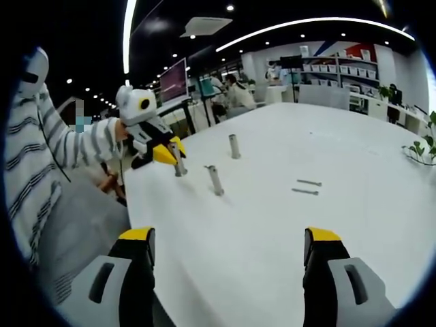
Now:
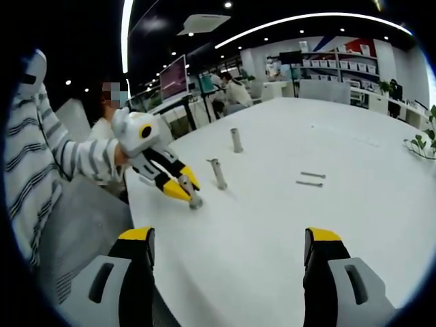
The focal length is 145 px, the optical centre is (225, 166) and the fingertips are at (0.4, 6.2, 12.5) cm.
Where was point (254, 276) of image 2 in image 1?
[251, 280]
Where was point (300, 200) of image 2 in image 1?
[296, 207]
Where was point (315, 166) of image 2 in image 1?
[312, 173]
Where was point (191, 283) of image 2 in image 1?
[190, 284]
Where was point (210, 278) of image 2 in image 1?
[207, 281]
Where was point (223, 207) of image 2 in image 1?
[220, 212]
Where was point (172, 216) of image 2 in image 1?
[171, 219]
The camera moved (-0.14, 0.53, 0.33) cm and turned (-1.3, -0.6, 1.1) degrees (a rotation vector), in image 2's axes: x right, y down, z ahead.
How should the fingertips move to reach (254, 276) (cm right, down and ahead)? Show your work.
Same point in image 1: (251, 280)
Lens distortion: too large to triangulate
Depth by eye ≈ 13.2 cm
Right of the camera ≈ 3.5 cm
Down from the camera ≈ 12.9 cm
From the fingertips = (right, down, depth) − fingertips = (3.5, 12.9, 13.2) − (0.4, 6.2, 12.5) = (3.1, 6.7, 0.7) cm
Between the fingers? no
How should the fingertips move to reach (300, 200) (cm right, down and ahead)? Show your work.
Same point in image 1: (296, 207)
Lens distortion: too large to triangulate
Depth by eye ≈ 20.8 cm
Right of the camera ≈ 12.2 cm
Down from the camera ≈ 5.5 cm
From the fingertips = (right, down, depth) − fingertips = (12.2, 5.5, 20.8) − (0.4, 6.2, 12.5) = (11.8, -0.7, 8.3) cm
Between the fingers? no
